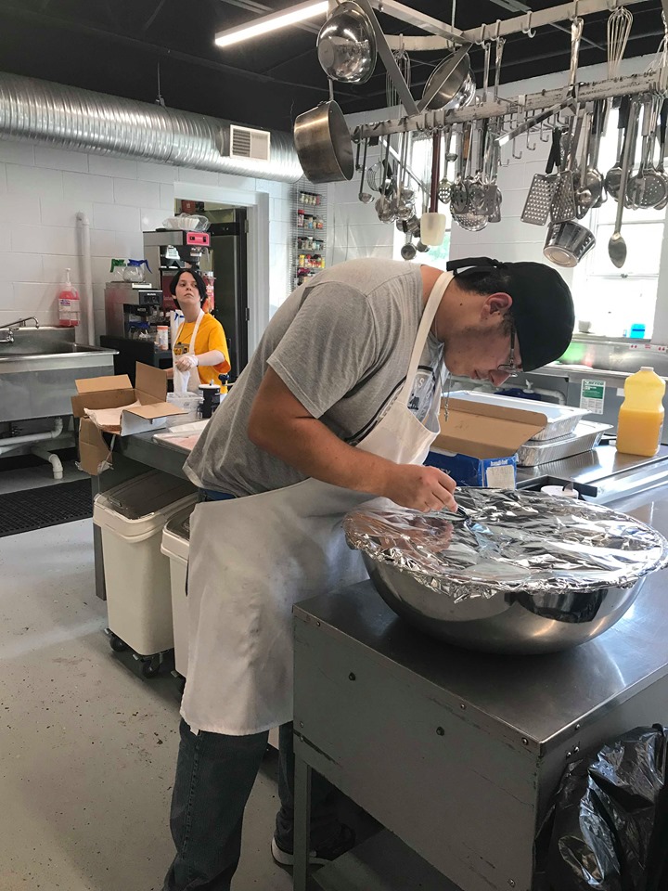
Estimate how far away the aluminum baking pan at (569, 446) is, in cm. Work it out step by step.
Endpoints: (517, 464), (610, 426)
True size ≈ 29.9 cm
Apparent size = √((610 − 517)² + (464 − 426)²) = 100 px
Focal length ≈ 690 px
Distance from the camera = focal length × true size ÷ apparent size = 690 × 29.9 ÷ 100 = 206.3 cm
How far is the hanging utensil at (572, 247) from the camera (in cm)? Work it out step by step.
Endpoints: (544, 244), (595, 243)
True size ≈ 19.4 cm
Apparent size = √((595 − 544)² + (244 − 243)²) = 51 px
Distance from the camera = focal length × true size ÷ apparent size = 690 × 19.4 ÷ 51 = 262.5 cm
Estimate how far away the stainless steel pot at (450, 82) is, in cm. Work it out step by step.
Endpoints: (449, 55), (449, 109)
True size ≈ 20.2 cm
Apparent size = 109 − 55 = 54 px
Distance from the camera = focal length × true size ÷ apparent size = 690 × 20.2 ÷ 54 = 258.1 cm
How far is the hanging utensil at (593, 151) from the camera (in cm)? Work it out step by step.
Endpoints: (598, 100), (592, 207)
True size ≈ 39.4 cm
Apparent size = √((598 − 592)² + (207 − 100)²) = 107 px
Distance from the camera = focal length × true size ÷ apparent size = 690 × 39.4 ÷ 107 = 254.1 cm
